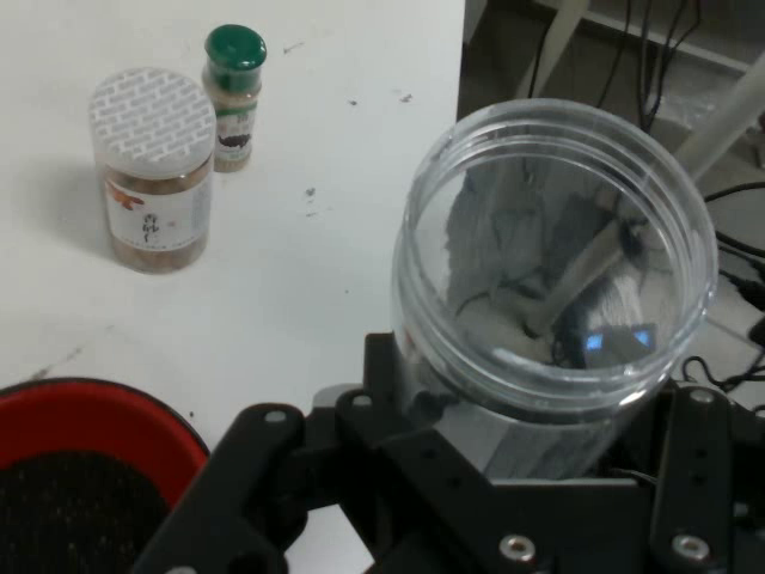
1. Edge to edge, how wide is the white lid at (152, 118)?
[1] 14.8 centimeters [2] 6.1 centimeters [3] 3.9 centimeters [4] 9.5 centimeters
2
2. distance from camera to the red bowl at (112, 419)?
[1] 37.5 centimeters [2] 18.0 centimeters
1
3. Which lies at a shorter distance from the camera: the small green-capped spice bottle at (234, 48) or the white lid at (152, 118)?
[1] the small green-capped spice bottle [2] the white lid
2
